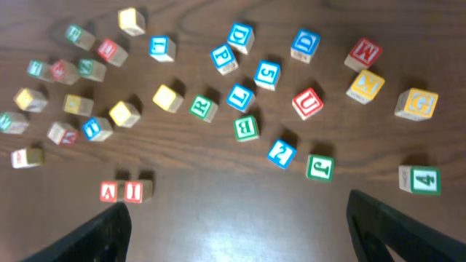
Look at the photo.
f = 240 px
Which way should a virtual pan shift the view, right or left, so that the green-framed cube at (321,164) drifts toward the centre? Answer: Right.
After rotating the image 180 degrees, is the block at (416,102) on the left or right of the green-framed cube at (321,164)? Answer: Left.
